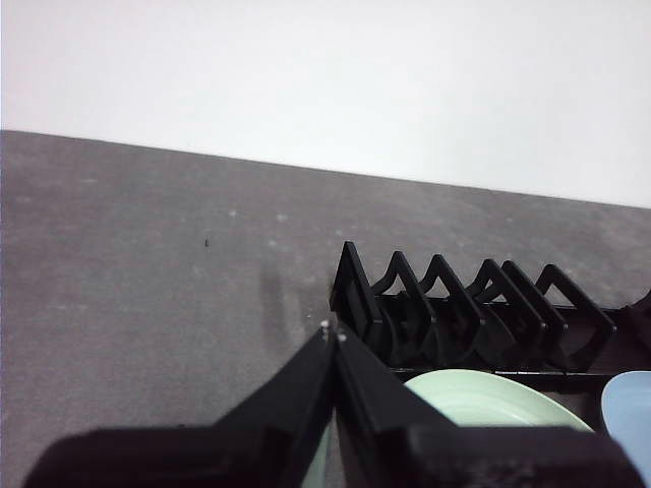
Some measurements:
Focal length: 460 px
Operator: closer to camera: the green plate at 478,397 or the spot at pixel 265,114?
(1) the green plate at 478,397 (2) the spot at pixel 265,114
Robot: 1
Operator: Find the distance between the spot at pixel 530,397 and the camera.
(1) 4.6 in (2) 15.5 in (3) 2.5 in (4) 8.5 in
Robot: 2
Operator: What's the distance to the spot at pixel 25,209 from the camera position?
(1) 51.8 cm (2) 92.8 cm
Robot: 1
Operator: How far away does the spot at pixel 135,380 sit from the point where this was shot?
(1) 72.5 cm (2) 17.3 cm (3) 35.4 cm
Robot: 3
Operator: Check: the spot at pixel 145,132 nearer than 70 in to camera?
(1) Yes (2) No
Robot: 1
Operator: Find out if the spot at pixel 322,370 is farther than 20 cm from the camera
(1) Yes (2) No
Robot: 2
